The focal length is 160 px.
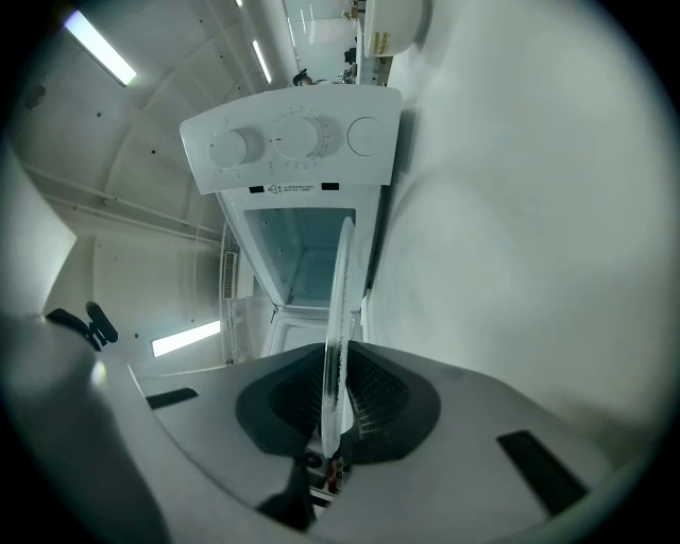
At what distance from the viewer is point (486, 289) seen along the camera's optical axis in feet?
0.199

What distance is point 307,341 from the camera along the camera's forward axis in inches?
14.32

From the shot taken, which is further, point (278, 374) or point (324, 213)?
point (324, 213)

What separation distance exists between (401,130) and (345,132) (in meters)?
0.077

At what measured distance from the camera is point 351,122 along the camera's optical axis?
11.2 cm

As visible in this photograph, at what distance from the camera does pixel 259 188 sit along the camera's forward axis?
0.613 feet

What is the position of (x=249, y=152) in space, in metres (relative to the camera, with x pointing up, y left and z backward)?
(0.115, 0.095, -0.126)

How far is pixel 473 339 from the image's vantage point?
65 mm

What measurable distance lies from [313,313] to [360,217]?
283mm

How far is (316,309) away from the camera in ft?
1.346

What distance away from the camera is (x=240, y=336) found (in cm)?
302.7

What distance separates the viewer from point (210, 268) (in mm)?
2580

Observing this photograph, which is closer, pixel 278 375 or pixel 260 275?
pixel 278 375

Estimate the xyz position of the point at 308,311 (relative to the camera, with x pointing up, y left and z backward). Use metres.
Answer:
(-0.115, 0.092, -0.407)

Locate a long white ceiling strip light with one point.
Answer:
(101, 48)

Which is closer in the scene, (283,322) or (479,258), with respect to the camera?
(479,258)

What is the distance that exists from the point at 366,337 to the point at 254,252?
1.003 feet

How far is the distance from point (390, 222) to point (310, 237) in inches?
15.27
